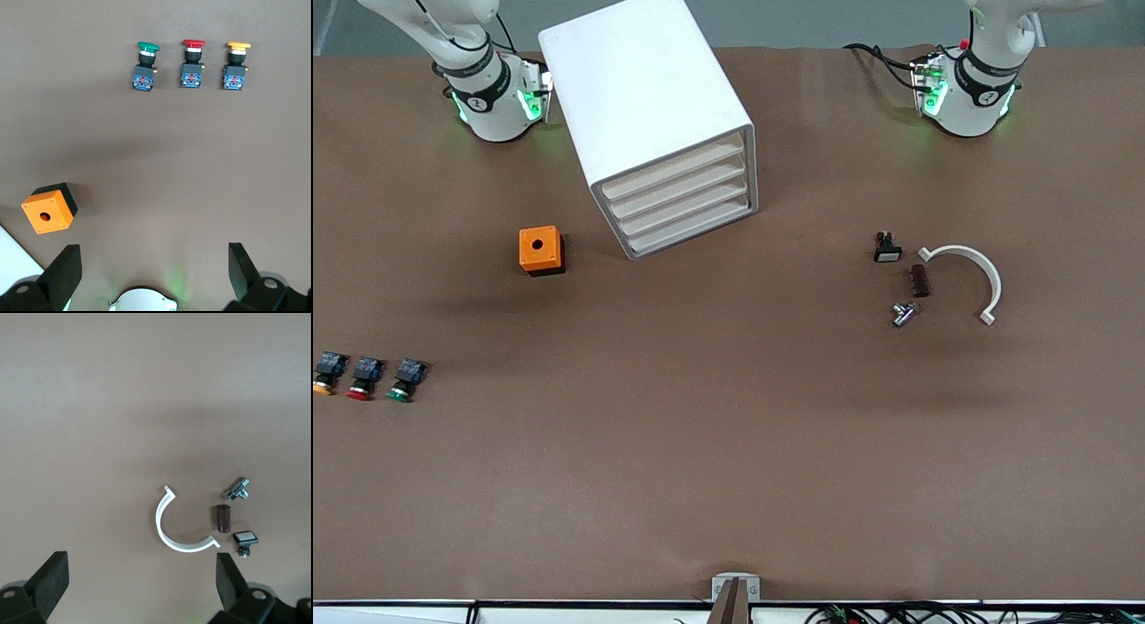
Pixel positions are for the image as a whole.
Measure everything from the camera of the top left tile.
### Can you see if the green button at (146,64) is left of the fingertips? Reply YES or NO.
YES.

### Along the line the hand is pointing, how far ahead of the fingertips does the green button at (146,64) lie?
Roughly 28.7 cm.

